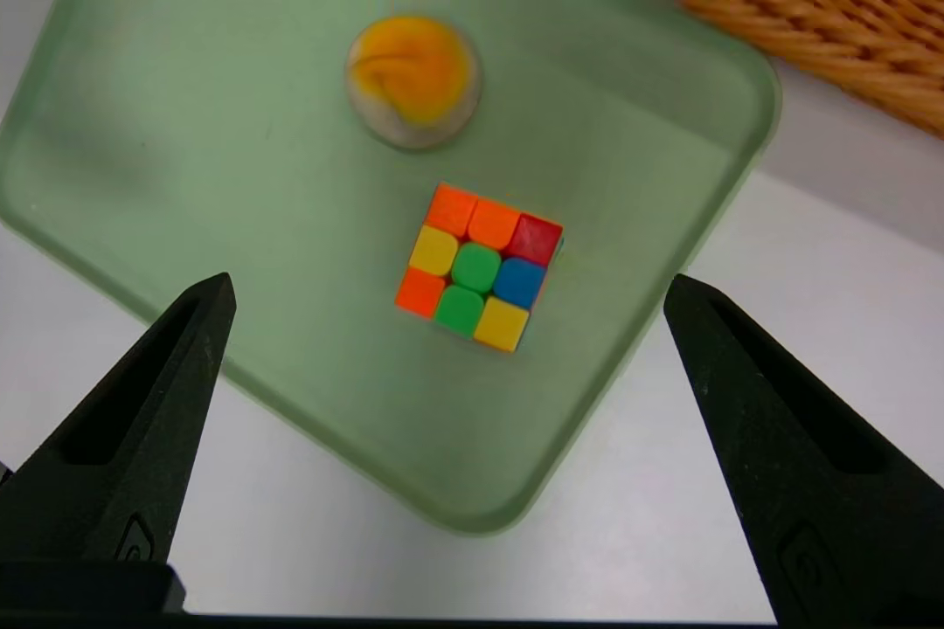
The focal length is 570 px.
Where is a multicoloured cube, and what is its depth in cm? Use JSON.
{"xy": [479, 266], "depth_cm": 23.5}
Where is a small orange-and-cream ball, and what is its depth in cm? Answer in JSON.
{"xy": [411, 78], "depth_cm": 25.5}
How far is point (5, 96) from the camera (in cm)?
36.0
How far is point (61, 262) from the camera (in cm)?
34.3
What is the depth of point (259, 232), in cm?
31.8
